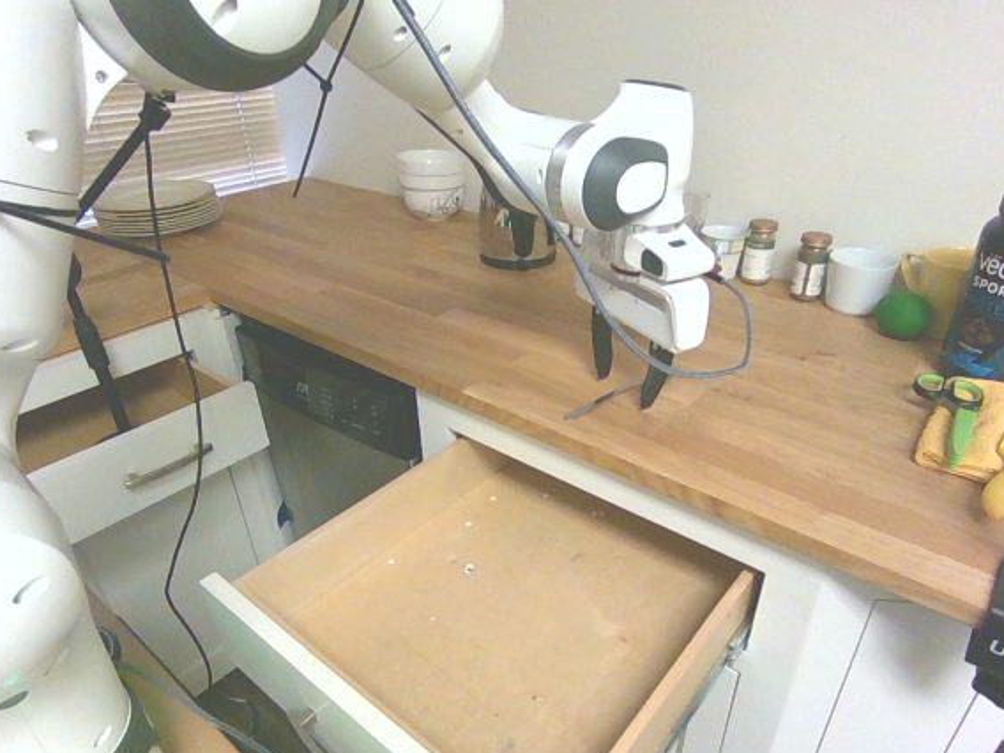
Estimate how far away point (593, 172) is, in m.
0.608
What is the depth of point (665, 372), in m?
0.794
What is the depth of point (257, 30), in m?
0.314
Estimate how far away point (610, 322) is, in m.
0.846
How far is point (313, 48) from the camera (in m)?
0.345
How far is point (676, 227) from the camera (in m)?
0.716
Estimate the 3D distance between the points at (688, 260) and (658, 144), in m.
0.117
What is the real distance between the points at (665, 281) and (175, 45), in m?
0.492
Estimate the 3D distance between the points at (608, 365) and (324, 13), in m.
0.596
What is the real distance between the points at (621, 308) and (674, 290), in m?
0.103
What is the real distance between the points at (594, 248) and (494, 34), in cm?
36.7
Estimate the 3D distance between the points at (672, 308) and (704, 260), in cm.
5.6
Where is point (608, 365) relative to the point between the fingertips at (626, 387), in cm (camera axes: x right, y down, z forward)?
-1.9, -3.0, 2.1
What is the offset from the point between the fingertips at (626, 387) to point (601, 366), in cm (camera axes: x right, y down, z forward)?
-2.9, -2.8, 1.6
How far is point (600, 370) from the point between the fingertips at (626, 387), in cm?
4.4
